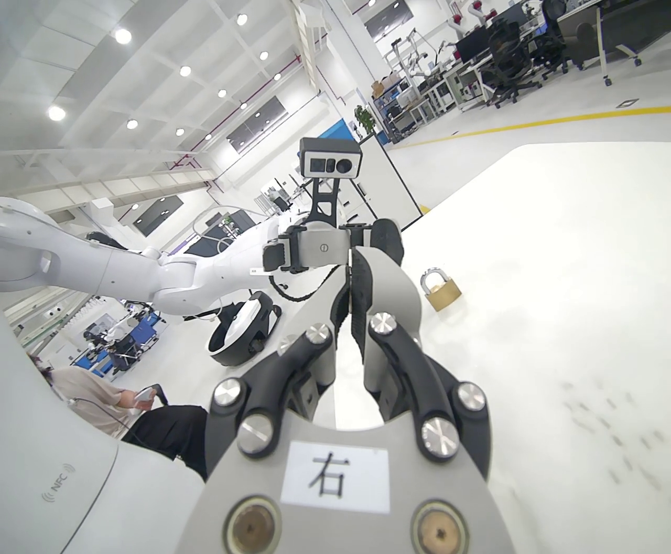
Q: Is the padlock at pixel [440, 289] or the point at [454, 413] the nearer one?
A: point at [454, 413]
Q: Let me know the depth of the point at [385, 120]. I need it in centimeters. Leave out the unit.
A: 563.6
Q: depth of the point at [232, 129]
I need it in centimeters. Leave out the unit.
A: 603.6
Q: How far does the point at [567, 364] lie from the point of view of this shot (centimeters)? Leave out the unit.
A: 21.2
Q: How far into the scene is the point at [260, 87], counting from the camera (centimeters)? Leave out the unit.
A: 589.4
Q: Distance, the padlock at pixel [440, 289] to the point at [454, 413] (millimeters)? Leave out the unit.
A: 295
